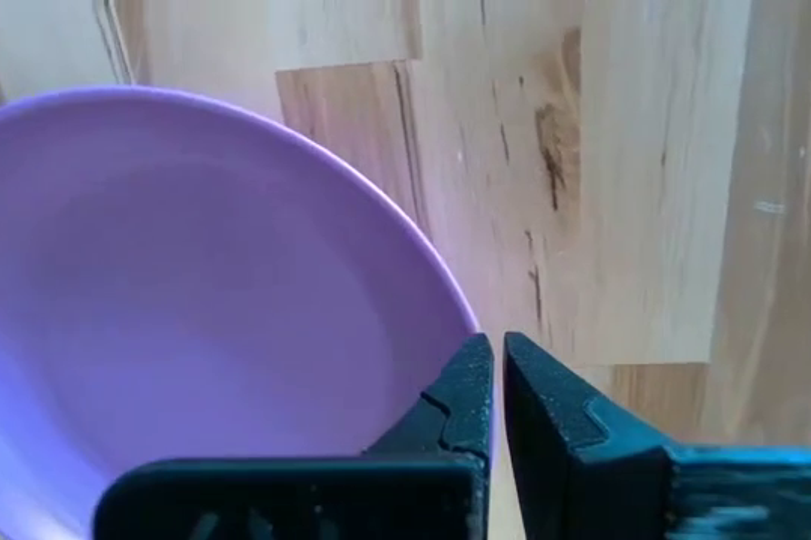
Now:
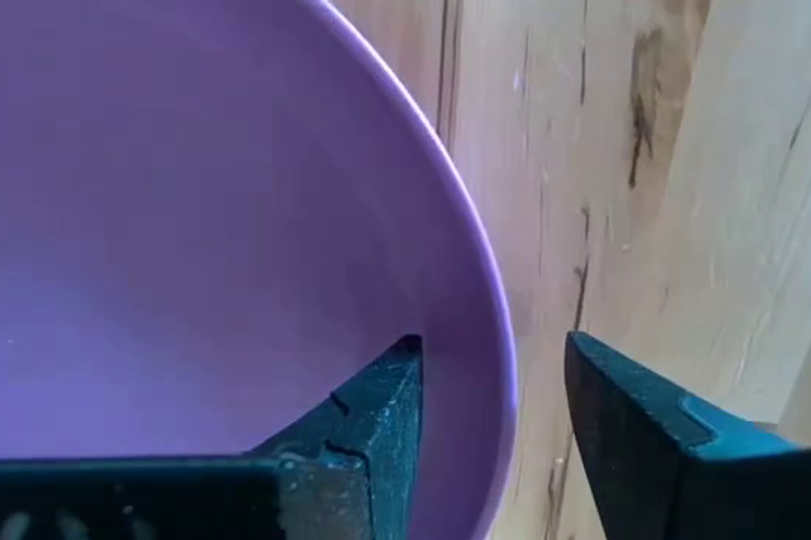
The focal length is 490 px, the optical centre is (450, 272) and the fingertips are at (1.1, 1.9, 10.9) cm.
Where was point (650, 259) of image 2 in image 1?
[581, 258]
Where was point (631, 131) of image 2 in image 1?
[546, 173]
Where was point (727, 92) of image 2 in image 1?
[608, 135]
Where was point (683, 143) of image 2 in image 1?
[586, 174]
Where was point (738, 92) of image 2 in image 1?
[615, 134]
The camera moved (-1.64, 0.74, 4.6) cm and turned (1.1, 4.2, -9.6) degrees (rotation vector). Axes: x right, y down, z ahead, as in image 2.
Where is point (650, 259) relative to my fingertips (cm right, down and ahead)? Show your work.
Same point in image 1: (581, 258)
Lens distortion: small
With the camera's turn undone = (581, 258) rotated by (-1.1, -4.2, 9.6) degrees = (543, 286)
Shift in x = 543 - 650 = -107 px
Pixels from centre = 543 - 450 = 93 px
Depth = (focal length · move right - pixels from centre · move ahead) / shift = (490 · (-1.64) - 93 · 4.6) / (-107) = (-803.6 - 427.8) / (-107) = -1231.4 / (-107) = 11.5 cm
Right of the camera = (x - centre x) · depth / focal length = (650 - 450) · 11.5 / 490 = 4.7 cm
Down from the camera = (y - centre y) · depth / focal length = (259 - 272) · 11.5 / 490 = -0.3 cm
From the fingertips = (right, down, depth) - fingertips = (4.7, -0.3, 11.5) - (1.1, 1.9, 10.9) = (3.6, -2.2, 0.6) cm
Between the fingers? no
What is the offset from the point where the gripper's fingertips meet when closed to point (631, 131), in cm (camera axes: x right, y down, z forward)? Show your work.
Same point in image 1: (546, 173)
Lens distortion: small
With the camera's turn undone = (546, 173) rotated by (-1.1, -4.2, 9.6) degrees = (523, 198)
Shift in x = 523 - 631 = -108 px
Pixels from centre = 523 - 450 = 73 px
Depth = (focal length · move right - pixels from centre · move ahead) / shift = (490 · (-1.64) - 73 · 4.6) / (-108) = (-803.6 - 335.8) / (-108) = -1139.4 / (-108) = 10.6 cm
Right of the camera = (x - centre x) · depth / focal length = (631 - 450) · 10.6 / 490 = 3.9 cm
Down from the camera = (y - centre y) · depth / focal length = (131 - 272) · 10.6 / 490 = -3.1 cm
From the fingertips = (right, down, depth) - fingertips = (3.9, -3.1, 10.6) - (1.1, 1.9, 10.9) = (2.8, -5.0, -0.3) cm
Between the fingers? no
